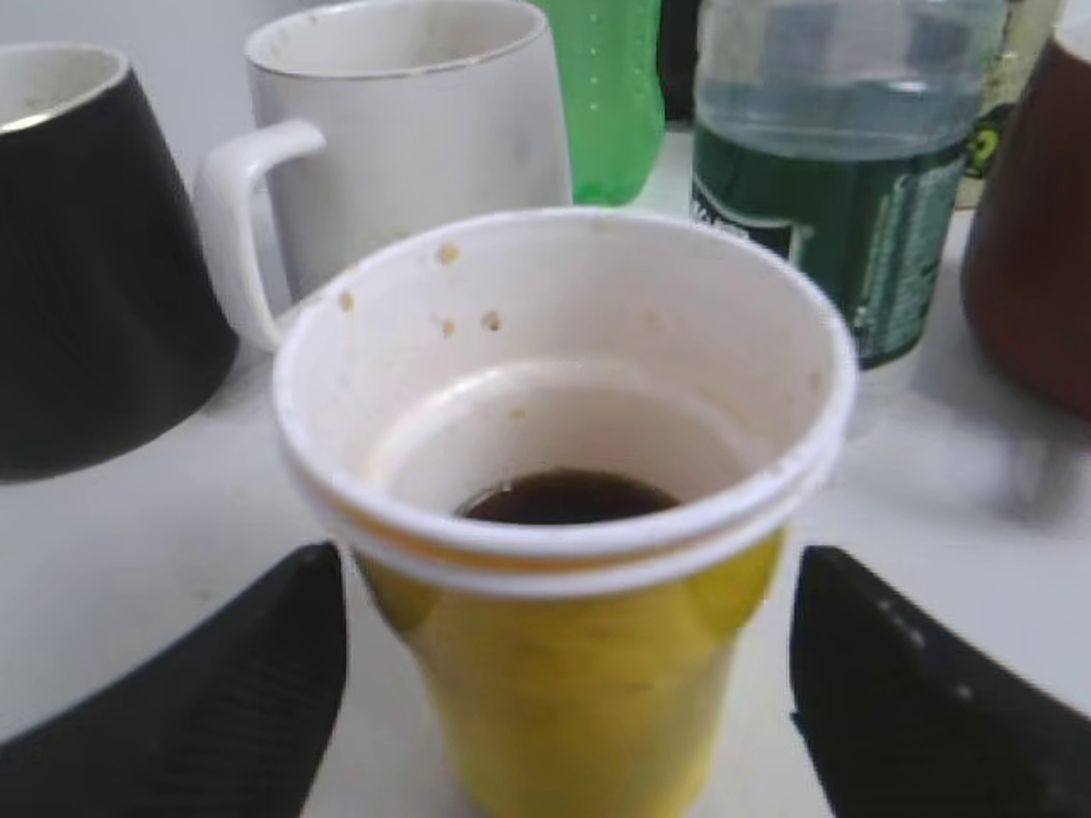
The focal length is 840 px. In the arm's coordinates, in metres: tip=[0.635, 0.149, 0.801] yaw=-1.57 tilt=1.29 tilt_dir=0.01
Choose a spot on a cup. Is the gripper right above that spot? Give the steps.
Cup: pixel (415, 111)
Going straight down, the gripper lands at: (570, 779)
Error right in the picture ≈ -0.033 m
Error up in the picture ≈ 0.121 m
Picture right, in the arm's axes = (cos(yaw), sin(yaw)) = (cos(-1.57), sin(-1.57)) = (0.001, -1.000)
Picture up, in the arm's axes = (-sin(yaw), cos(yaw)) = (1.000, 0.001)
Move = error right × picture right + error up × picture up = -0.033 × (0.001, -1.000) + 0.121 × (1.000, 0.001) = (0.121, 0.033) m
Target = tip + move = (0.635, 0.149) + (0.121, 0.033) = (0.756, 0.182) m
Distance to move = √(0.121² + 0.033²) = 0.125 m
Lined up (within 0.02 m)? 0.125 ≥ 0.02, so no
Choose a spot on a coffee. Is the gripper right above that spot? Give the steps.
Coffee: pixel (563, 495)
Going straight down, the gripper lands at: (570, 779)
Error right in the picture ≈ 0.000 m
Error up in the picture ≈ 0.028 m
Picture right, in the arm's axes = (cos(yaw), sin(yaw)) = (cos(-1.57), sin(-1.57)) = (0.001, -1.000)
Picture up, in the arm's axes = (-sin(yaw), cos(yaw)) = (1.000, 0.001)
Move = error right × picture right + error up × picture up = 0.000 × (0.001, -1.000) + 0.028 × (1.000, 0.001) = (0.028, 0.000) m
Target = tip + move = (0.635, 0.149) + (0.028, 0.000) = (0.663, 0.149) m
Distance to move = √(0.028² + 0.000²) = 0.028 m
Lined up (within 0.02 m)? 0.028 ≥ 0.02, so no
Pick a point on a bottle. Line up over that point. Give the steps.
Bottle: pixel (839, 106)
Going straight down, the gripper lands at: (570, 779)
Error right in the picture ≈ 0.055 m
Error up in the picture ≈ 0.087 m
Picture right, in the arm's axes = (cos(yaw), sin(yaw)) = (cos(-1.57), sin(-1.57)) = (0.001, -1.000)
Picture up, in the arm's axes = (-sin(yaw), cos(yaw)) = (1.000, 0.001)
Move = error right × picture right + error up × picture up = 0.055 × (0.001, -1.000) + 0.087 × (1.000, 0.001) = (0.087, -0.055) m
Target = tip + move = (0.635, 0.149) + (0.087, -0.055) = (0.722, 0.094) m
Distance to move = √(0.087² + (-0.055)²) = 0.103 m
Already lined up (within 0.02 m)? 0.103 ≥ 0.02, so no
